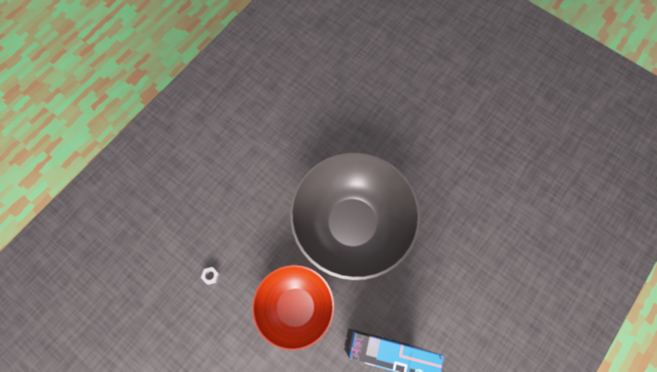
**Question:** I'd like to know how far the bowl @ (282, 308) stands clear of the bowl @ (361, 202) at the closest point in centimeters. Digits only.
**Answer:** 0.8

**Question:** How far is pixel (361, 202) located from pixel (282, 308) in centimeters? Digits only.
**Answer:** 17.8

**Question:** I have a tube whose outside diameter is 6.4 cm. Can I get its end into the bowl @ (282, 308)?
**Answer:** yes

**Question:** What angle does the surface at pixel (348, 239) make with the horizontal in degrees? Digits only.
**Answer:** 0

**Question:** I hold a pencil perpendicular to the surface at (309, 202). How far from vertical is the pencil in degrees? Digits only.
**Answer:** 50

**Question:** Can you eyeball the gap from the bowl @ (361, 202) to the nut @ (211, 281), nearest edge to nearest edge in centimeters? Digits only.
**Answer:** 11.8

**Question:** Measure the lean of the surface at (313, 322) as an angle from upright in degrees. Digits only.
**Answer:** 56

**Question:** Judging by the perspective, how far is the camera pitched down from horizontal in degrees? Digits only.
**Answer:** 73

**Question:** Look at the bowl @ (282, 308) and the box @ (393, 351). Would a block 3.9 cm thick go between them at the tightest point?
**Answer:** no

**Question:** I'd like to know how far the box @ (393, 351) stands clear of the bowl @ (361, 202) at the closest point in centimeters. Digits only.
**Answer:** 5.7

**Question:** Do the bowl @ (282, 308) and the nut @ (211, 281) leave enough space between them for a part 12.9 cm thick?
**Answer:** no

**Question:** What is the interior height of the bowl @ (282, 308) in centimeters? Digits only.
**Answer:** 3.8

